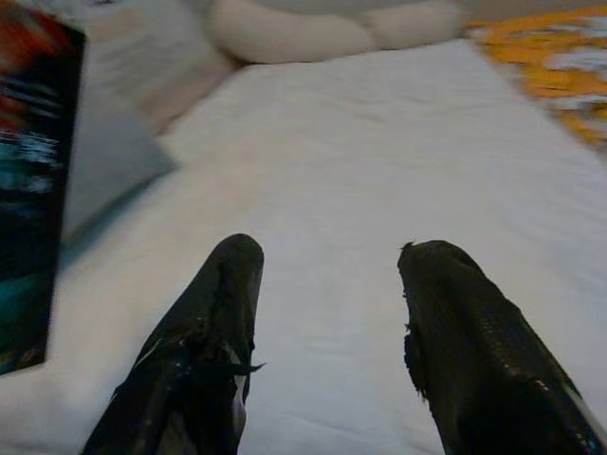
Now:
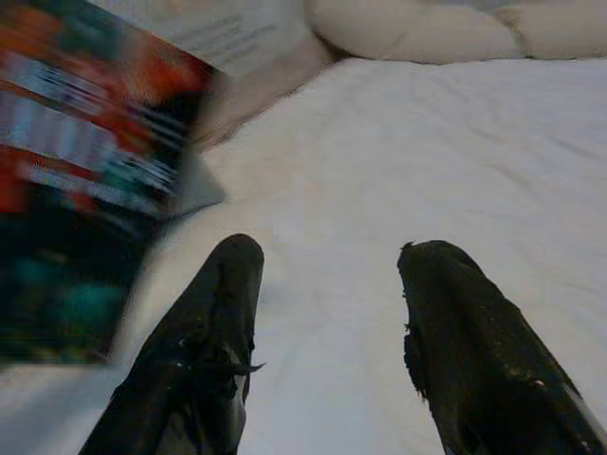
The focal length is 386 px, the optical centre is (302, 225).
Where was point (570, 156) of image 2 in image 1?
[412, 105]
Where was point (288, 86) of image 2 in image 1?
[204, 90]
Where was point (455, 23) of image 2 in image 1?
[327, 28]
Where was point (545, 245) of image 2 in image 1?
[398, 151]
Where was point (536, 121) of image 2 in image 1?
[391, 88]
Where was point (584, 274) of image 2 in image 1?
[419, 160]
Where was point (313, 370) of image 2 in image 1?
[271, 231]
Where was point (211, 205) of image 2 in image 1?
[169, 172]
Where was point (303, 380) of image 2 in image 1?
[267, 237]
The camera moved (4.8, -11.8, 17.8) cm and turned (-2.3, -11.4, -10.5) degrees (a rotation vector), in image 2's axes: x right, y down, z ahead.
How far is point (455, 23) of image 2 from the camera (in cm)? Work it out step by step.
Match in image 1: (327, 28)
Lens distortion: small
With the camera's turn undone = (327, 28) rotated by (2.3, 11.4, 10.5) degrees = (447, 15)
Parallax in x = 447 - 455 = -8 px, too small to triangulate
Depth by eye ≈ 91.2 cm
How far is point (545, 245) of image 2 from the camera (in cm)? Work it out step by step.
Match in image 1: (398, 151)
Lens distortion: small
With the camera's turn undone = (398, 151) rotated by (2.3, 11.4, 10.5) degrees = (501, 156)
Parallax in y = 156 - 245 = -89 px
Pixels from centre = 156 - 225 = -69 px
Depth = (focal length * move down - pixels from centre * move ahead) / parallax = (386 * (-11.8) - (-69) * 17.8) / (-89) = (-4554.8 - (-1228.2)) / (-89) = -3326.6 / (-89) = 37.4 cm
